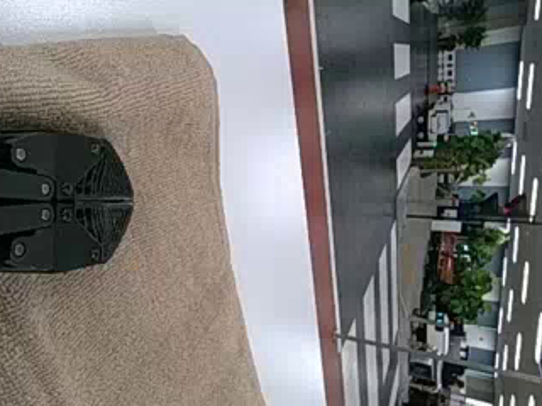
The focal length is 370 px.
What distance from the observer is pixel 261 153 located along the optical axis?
1.181 ft

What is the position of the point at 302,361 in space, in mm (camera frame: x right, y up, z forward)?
(40, -207, 481)

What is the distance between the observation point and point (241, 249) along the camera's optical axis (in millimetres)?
339

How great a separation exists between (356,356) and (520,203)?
3.65 m

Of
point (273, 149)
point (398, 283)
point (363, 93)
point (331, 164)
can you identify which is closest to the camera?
point (273, 149)

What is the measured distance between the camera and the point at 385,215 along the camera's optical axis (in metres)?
5.55

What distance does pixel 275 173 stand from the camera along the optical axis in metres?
0.39

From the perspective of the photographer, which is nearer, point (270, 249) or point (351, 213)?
point (270, 249)

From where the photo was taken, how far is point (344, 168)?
359.3 centimetres

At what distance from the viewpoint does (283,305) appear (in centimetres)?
42.2

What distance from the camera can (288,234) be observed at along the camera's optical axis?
0.42 m

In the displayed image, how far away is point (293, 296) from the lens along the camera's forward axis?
1.463ft

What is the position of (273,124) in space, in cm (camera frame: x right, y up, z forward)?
(0.2, 8.1, 37.6)

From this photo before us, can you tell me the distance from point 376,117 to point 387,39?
134.1cm

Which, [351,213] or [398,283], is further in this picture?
[398,283]

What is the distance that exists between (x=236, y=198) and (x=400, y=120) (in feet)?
22.30

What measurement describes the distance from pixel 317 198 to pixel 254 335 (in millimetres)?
2643
